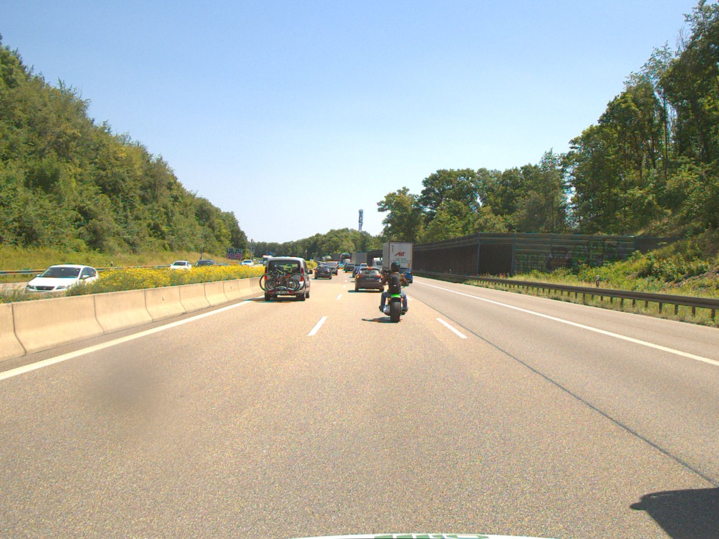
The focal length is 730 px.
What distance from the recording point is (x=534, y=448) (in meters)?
6.29

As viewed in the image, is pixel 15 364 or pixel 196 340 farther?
pixel 196 340

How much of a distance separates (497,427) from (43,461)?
4.05m

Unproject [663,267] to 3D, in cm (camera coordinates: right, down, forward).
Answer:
(2124, -14, 4983)

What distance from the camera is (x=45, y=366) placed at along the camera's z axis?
440 inches

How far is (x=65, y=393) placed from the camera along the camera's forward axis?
887 centimetres

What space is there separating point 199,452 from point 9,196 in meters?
67.8

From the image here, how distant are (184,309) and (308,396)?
14458mm

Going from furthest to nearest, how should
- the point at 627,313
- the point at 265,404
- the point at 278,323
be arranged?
the point at 627,313
the point at 278,323
the point at 265,404

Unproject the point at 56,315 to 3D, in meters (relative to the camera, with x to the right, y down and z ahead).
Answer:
(-5.58, 0.80, 13.66)

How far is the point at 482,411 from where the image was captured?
7.87 m

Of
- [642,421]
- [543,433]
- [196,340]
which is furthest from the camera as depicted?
[196,340]

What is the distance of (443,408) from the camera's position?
8.01 meters

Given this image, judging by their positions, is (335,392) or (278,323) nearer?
(335,392)

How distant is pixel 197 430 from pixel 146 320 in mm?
12270

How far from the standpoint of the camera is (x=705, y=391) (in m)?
9.31

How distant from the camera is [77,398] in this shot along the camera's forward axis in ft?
28.3

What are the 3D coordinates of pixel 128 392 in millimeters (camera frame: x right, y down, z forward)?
(-2798, 1423, 8964)

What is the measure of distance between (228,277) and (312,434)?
24873 mm

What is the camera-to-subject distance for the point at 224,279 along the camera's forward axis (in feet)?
98.3

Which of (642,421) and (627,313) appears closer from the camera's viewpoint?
(642,421)

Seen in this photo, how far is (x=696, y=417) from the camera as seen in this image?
7651 millimetres

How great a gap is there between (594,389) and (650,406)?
1.40 meters
